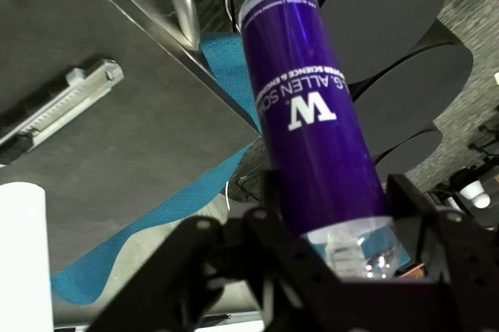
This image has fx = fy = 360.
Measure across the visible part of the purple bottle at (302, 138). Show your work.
Physical size ≈ 4.2 cm
Edges: (267, 150), (357, 121)
Size in the image = √((357 - 267)² + (150 - 121)²) = 95 px
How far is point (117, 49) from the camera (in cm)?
30.0
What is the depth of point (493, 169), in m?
4.720
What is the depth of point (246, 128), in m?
0.462
